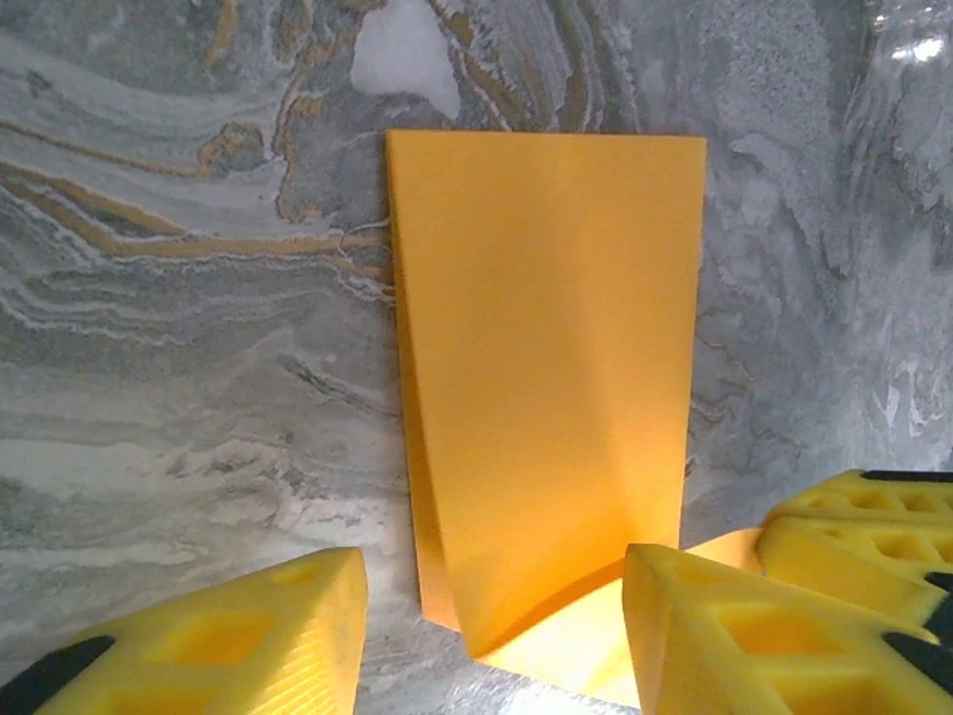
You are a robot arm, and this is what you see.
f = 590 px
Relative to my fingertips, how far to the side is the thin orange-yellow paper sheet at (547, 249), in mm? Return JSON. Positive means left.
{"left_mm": -12}
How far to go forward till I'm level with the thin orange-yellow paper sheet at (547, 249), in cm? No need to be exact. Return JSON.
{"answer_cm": 5}
